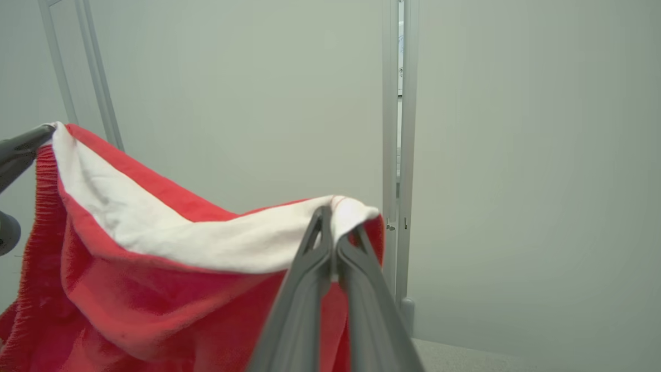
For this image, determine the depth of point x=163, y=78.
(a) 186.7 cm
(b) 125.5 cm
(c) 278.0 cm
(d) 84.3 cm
d
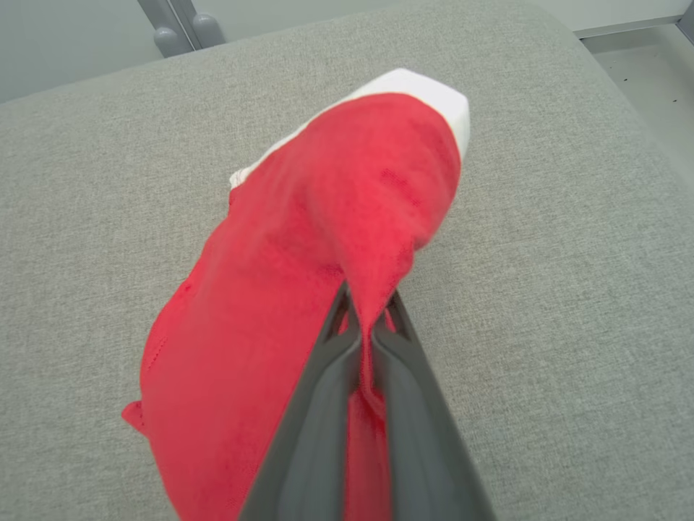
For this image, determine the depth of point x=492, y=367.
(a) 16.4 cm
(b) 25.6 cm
a
